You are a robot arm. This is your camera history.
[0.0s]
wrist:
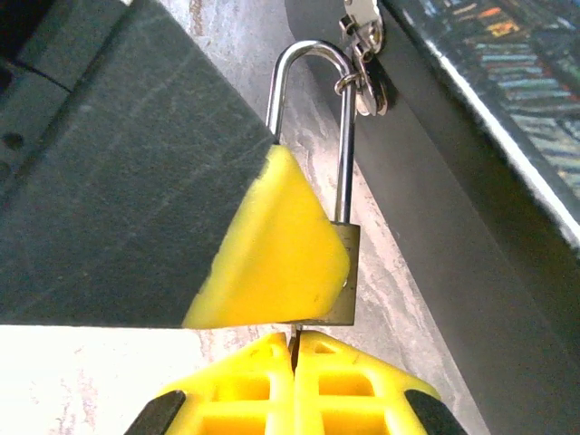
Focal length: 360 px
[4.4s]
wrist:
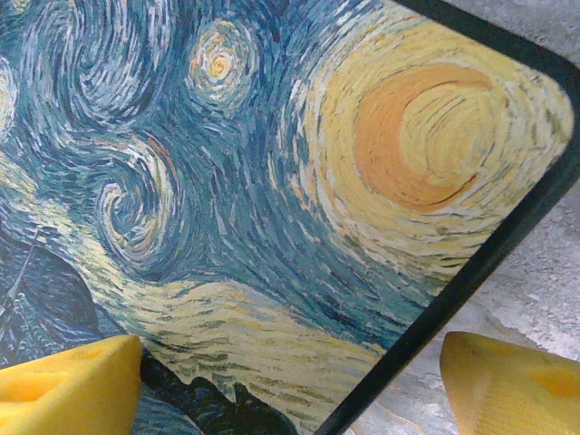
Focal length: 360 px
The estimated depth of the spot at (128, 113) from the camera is 3.7 inches.
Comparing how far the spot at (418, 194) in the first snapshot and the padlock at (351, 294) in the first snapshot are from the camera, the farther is the spot at (418, 194) in the first snapshot.
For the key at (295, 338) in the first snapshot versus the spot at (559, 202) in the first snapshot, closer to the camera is the spot at (559, 202) in the first snapshot.
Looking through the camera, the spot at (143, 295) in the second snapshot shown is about 3.7 inches away.
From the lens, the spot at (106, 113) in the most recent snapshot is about 3.8 inches away.
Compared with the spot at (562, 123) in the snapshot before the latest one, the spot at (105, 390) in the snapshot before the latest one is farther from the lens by 3.5 inches.
